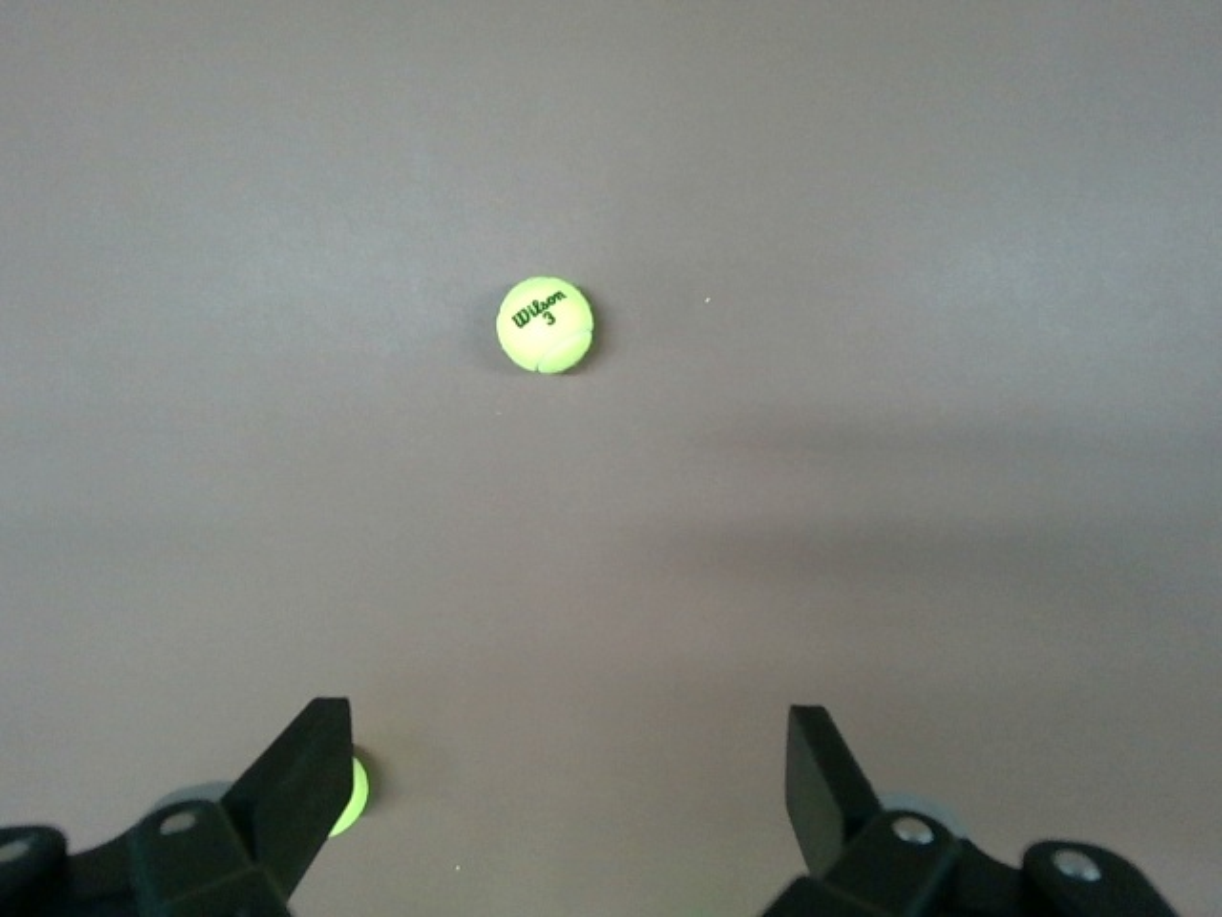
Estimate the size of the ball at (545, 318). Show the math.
Actual size ≈ 6.7 cm
Edges: (545, 277), (545, 373)
Size in the image = 373 - 277 = 96 px
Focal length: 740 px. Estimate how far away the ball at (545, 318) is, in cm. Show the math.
Depth = focal length × actual size / size in the image = 740 × 6.7 / 96 = 51.6 cm
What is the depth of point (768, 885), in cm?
64.7
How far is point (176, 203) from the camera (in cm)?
56.1
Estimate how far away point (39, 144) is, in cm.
55.6
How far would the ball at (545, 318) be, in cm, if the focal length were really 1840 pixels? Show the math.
Depth = focal length × actual size / size in the image = 1840 × 6.7 / 96 = 128.4 cm
